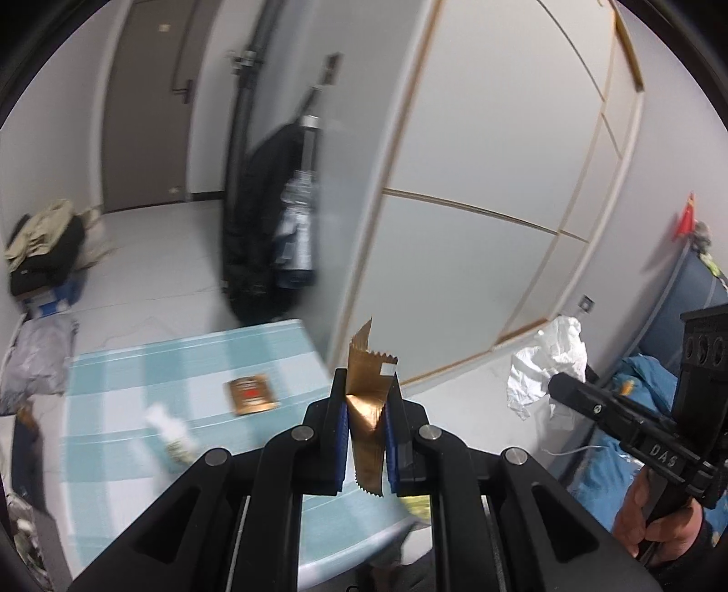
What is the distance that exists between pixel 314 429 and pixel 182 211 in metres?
2.350

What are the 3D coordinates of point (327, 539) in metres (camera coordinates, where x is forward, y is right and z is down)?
(0.232, -0.040, 0.252)

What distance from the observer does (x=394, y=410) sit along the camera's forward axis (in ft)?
0.296

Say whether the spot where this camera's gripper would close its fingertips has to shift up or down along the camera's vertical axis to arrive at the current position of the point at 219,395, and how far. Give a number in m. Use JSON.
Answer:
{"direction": "down", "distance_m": 0.083}

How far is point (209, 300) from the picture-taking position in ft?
3.610

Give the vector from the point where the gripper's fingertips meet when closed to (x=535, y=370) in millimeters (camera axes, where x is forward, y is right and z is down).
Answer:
(20, 109, 3)

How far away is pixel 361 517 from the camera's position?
26.2cm

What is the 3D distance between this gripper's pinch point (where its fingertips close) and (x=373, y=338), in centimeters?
47.4

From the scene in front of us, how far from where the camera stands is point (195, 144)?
5.554 feet

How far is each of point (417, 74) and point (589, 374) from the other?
1.810 metres

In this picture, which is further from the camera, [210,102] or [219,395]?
[210,102]

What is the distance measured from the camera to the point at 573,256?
43.05 inches

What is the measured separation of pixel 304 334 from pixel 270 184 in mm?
286

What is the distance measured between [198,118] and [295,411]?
239.1cm

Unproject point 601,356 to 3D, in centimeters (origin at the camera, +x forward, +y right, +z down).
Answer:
(122.8, 144.7, 27.6)

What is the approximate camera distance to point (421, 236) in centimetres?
47.8

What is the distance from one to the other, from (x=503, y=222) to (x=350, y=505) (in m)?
0.636

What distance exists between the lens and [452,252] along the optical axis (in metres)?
0.551

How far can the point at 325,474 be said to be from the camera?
0.219ft

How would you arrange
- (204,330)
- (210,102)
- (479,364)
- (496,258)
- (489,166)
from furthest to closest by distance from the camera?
(210,102) → (479,364) → (204,330) → (496,258) → (489,166)

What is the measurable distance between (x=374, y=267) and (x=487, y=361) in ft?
3.151

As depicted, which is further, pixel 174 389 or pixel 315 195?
pixel 315 195

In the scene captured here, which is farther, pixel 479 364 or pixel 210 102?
pixel 210 102

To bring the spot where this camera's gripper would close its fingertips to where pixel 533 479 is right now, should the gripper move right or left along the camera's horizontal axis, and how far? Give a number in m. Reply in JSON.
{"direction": "right", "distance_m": 0.044}

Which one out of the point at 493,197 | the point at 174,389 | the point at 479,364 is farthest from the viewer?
the point at 479,364

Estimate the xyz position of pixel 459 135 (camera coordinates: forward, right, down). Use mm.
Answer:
(370, 155, -281)

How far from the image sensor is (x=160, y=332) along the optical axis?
885 millimetres
